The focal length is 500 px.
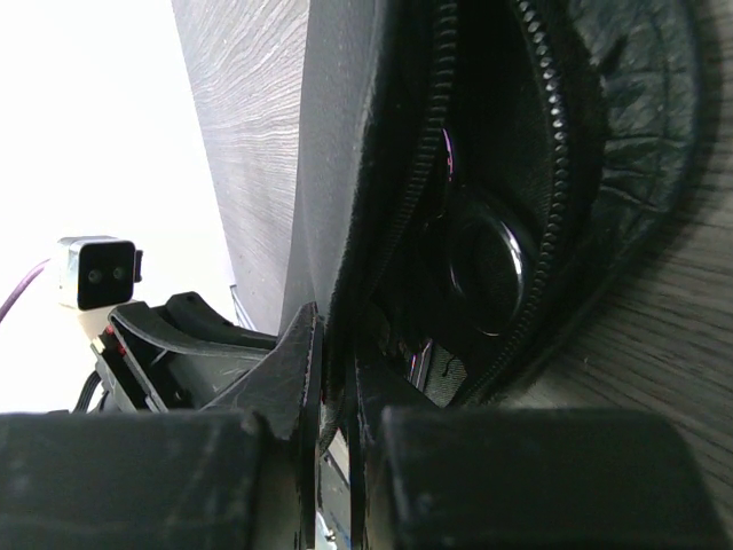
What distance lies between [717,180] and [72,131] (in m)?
0.70

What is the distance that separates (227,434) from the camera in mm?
41

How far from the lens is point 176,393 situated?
26.8 centimetres

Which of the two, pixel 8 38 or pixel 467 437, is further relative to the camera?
pixel 8 38

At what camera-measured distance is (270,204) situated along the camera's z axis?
12.77 inches

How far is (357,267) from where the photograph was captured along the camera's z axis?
0.11 metres

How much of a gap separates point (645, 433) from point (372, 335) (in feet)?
0.32

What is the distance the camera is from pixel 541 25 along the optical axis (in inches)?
3.00

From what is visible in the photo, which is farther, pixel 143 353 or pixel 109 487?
pixel 143 353

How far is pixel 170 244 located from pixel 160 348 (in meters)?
0.46

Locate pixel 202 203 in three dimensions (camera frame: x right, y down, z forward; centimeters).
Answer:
(-23.3, -10.1, 69.4)

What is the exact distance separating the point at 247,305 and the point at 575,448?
57.2 centimetres

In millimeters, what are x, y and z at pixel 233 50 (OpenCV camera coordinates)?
(-86, -144, 315)

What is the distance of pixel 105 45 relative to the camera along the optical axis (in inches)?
23.41

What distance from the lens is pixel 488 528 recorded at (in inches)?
1.19

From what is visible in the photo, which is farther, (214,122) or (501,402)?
(214,122)

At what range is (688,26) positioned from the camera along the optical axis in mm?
63
